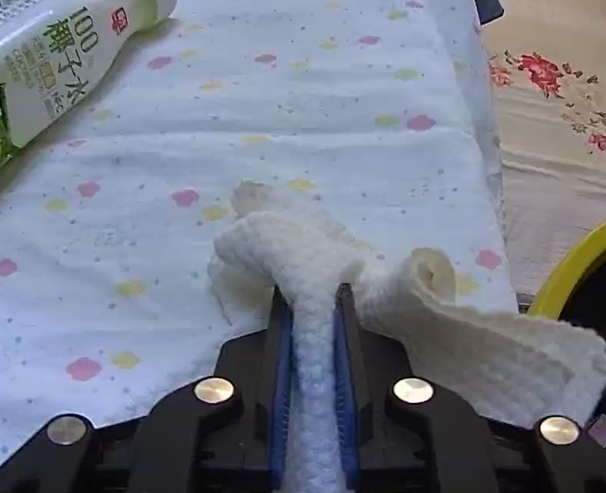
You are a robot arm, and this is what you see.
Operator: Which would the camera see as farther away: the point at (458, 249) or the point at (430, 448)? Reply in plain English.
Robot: The point at (458, 249) is the more distant one.
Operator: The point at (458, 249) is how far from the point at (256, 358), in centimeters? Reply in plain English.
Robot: Around 8.1 cm.
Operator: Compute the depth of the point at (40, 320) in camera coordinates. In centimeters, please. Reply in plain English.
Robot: I'd estimate 13.7 cm.
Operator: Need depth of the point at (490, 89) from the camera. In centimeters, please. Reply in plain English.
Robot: 24.2 cm, roughly.
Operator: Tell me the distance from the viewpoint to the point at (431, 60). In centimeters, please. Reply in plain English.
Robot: 19.1 cm.
